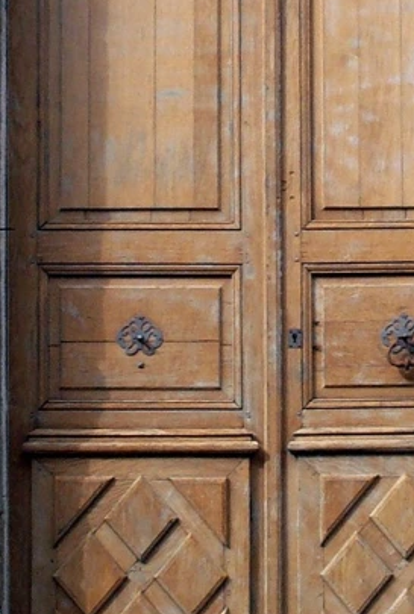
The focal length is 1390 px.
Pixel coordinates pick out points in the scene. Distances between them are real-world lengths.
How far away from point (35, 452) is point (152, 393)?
1.34 ft

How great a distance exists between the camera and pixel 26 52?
4424 millimetres

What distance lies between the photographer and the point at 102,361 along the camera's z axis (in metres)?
4.41

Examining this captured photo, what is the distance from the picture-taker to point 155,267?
14.5 ft

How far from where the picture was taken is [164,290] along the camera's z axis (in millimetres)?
4414

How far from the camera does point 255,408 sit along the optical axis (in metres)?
4.39

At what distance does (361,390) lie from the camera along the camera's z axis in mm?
4385

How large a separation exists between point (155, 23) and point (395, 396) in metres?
1.41

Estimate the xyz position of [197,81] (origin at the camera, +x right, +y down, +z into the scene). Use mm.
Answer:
(-29, -718, 4413)

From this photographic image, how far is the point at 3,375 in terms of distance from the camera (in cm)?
428

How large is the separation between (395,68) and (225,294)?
2.95ft

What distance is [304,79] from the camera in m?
4.39

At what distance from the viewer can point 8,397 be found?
4.37 m

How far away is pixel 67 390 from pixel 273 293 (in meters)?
0.72

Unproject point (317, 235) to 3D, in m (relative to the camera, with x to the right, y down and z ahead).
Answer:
(0.35, -0.23, 4.39)

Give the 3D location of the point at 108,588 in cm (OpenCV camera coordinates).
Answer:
(-31, 88, 437)

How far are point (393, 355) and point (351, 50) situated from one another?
979mm

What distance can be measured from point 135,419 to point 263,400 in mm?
406
